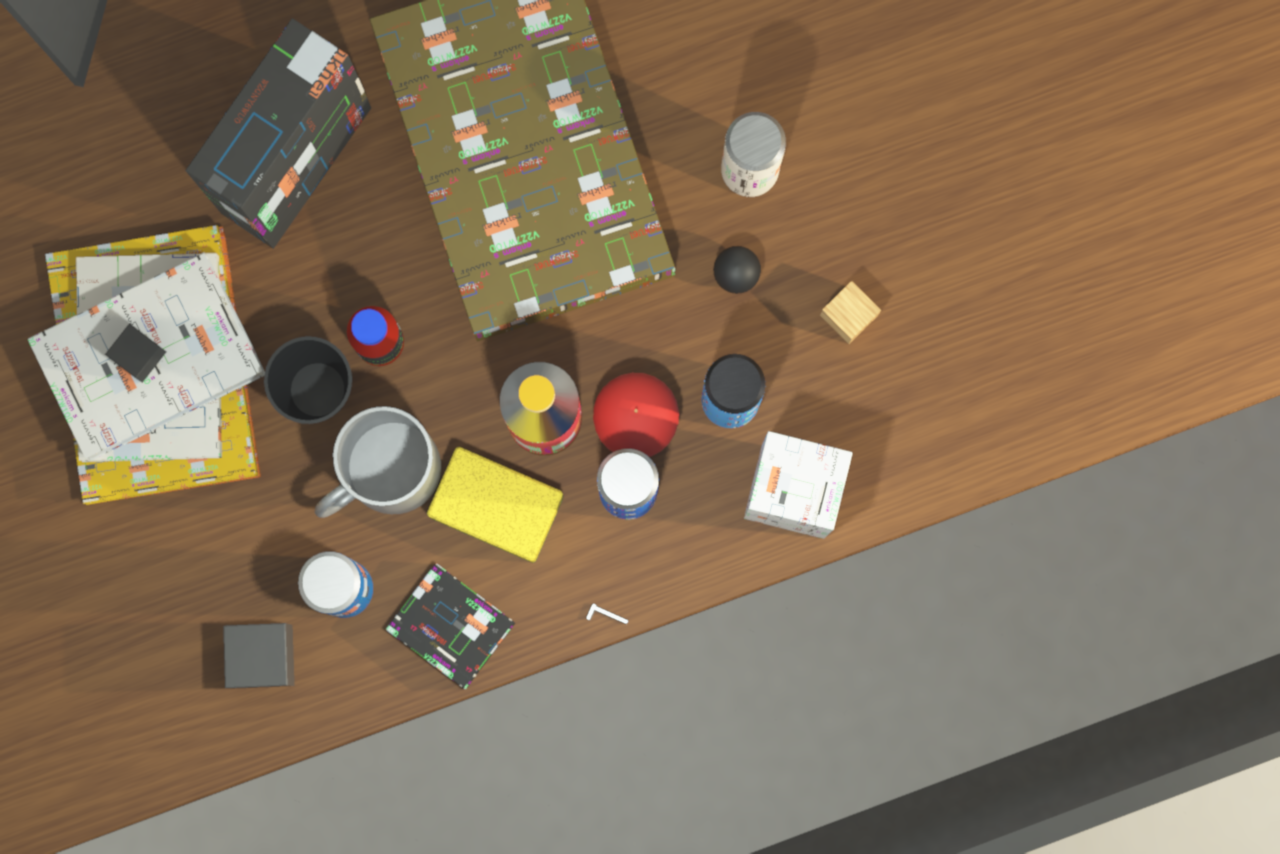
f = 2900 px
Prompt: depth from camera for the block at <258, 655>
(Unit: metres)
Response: approximately 2.58 metres

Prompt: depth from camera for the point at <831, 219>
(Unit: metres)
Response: approximately 2.67 metres

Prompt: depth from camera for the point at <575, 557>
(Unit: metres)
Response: approximately 2.64 metres

